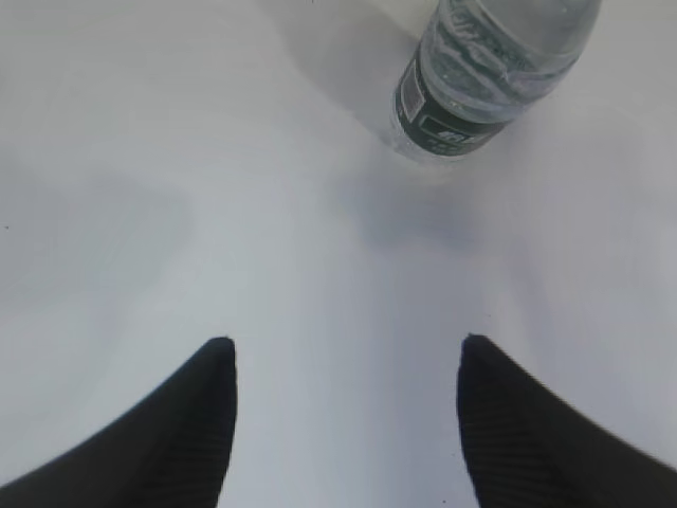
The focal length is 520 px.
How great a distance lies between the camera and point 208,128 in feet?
0.941

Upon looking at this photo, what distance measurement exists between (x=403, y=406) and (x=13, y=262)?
217 millimetres

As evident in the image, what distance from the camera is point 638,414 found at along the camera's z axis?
0.293m

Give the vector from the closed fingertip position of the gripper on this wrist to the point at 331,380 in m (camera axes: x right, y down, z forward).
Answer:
(-0.006, 0.045, 0.158)

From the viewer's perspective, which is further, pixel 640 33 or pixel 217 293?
pixel 640 33

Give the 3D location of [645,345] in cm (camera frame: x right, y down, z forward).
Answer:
(17.4, 6.2, 29.7)

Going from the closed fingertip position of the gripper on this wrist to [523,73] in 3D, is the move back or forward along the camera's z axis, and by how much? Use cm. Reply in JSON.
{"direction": "forward", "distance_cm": 6.7}

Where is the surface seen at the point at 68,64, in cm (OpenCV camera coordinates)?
(-14.6, -9.3, 28.3)

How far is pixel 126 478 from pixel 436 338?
0.235 metres

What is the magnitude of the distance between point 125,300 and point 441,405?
0.177m

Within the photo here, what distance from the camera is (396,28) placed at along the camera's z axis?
30.4 cm

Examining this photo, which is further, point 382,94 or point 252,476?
point 382,94

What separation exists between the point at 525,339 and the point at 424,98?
0.149 m

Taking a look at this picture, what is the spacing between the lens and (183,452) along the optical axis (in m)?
0.085

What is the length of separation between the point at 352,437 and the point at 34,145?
22.8 cm

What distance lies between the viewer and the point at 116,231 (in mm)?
276

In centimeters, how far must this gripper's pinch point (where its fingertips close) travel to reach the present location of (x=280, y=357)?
16.3

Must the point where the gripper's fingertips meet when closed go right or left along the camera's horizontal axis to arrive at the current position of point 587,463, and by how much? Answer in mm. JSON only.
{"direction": "right", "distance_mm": 31}

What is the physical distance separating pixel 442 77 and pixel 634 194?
168 mm

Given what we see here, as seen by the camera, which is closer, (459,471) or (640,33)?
(459,471)

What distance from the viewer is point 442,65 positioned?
0.674 feet

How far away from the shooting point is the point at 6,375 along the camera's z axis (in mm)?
264

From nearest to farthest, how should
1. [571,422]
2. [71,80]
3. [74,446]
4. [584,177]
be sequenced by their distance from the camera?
1. [571,422]
2. [74,446]
3. [71,80]
4. [584,177]

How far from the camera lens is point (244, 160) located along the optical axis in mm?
287

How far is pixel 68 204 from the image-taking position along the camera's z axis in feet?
0.903

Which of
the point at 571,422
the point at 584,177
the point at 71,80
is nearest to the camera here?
the point at 571,422

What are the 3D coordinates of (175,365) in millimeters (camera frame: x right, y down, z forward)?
(-85, 67, 272)
